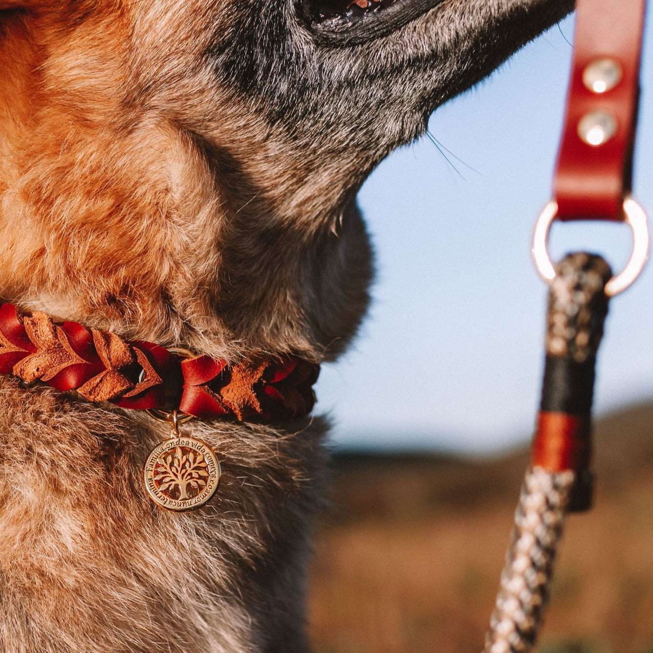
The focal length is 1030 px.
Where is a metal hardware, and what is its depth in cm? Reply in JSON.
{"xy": [617, 279], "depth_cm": 35.7}
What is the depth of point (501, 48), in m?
0.534
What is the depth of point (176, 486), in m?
0.520
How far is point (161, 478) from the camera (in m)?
0.518
